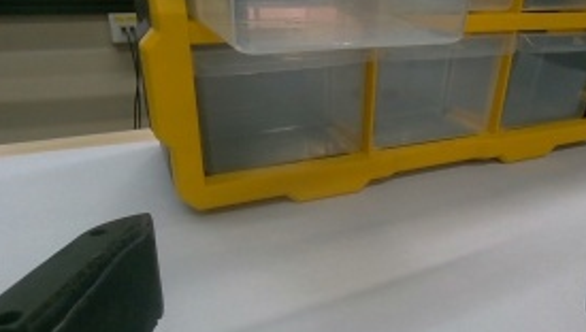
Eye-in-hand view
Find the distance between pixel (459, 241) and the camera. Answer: 276 mm
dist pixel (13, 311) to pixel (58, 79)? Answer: 1435 mm
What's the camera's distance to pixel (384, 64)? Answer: 321 mm
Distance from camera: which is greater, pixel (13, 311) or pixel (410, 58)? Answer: pixel (410, 58)
